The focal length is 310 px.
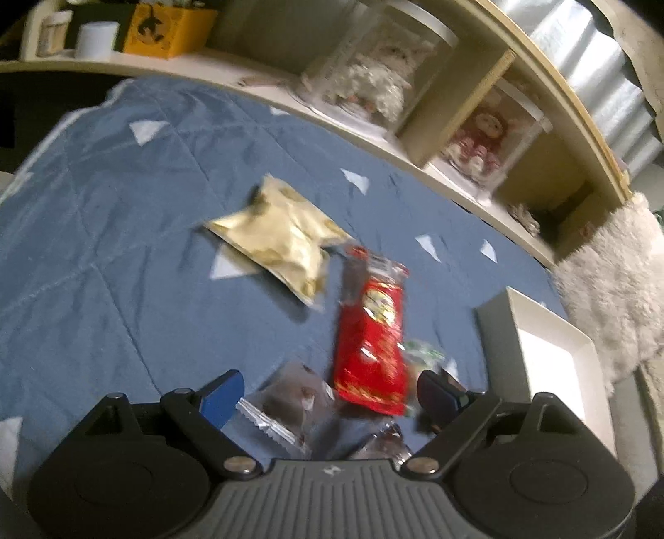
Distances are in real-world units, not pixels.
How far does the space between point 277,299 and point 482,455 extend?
15.8 cm

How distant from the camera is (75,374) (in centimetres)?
10.7

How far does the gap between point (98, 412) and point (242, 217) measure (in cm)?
16.2

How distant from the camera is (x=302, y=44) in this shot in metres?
0.463

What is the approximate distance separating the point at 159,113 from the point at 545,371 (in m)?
0.563

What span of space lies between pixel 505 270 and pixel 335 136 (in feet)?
1.062

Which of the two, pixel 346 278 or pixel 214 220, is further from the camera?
pixel 346 278

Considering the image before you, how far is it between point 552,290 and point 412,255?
43.7 cm

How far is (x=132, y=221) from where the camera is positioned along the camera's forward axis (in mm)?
163

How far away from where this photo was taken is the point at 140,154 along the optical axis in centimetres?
18.9

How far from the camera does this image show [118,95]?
0.727 feet

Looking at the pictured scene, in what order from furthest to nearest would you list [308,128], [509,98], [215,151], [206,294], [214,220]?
1. [509,98]
2. [308,128]
3. [215,151]
4. [214,220]
5. [206,294]

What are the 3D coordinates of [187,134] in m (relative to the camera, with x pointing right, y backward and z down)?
(-0.128, -0.226, -0.149)

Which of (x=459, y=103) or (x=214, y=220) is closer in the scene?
(x=214, y=220)

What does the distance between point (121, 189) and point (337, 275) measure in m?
0.176

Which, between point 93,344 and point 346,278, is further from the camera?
point 346,278

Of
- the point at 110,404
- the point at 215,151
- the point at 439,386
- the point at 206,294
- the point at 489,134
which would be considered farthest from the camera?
the point at 489,134

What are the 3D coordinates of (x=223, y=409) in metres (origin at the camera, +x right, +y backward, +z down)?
(-0.041, -0.107, 0.041)

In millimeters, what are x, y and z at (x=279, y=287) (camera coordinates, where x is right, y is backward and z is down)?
(-34, -202, -9)

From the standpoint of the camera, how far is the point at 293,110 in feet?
1.160

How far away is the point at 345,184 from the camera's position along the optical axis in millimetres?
303

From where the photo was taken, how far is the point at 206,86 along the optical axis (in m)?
0.293

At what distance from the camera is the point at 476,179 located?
0.480 metres
